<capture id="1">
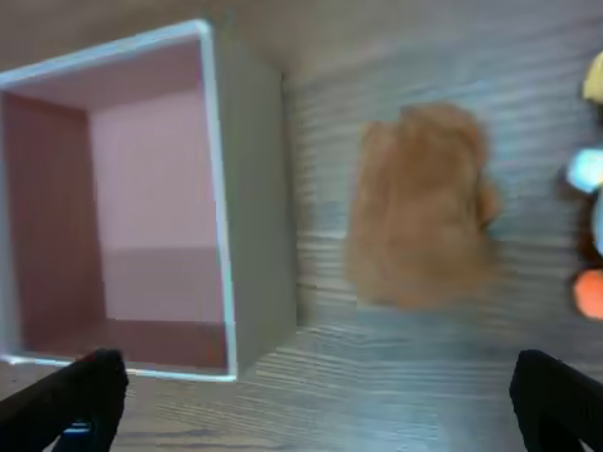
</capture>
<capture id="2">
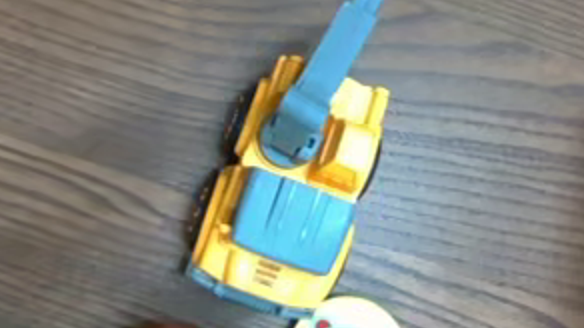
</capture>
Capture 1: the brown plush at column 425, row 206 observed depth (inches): 10.2
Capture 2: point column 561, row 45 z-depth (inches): 13.0
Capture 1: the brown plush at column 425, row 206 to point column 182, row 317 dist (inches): 8.8
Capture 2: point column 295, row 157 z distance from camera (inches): 9.1
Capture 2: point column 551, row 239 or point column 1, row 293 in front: point column 1, row 293
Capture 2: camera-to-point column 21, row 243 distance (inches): 11.0
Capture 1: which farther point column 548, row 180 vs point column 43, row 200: point column 43, row 200
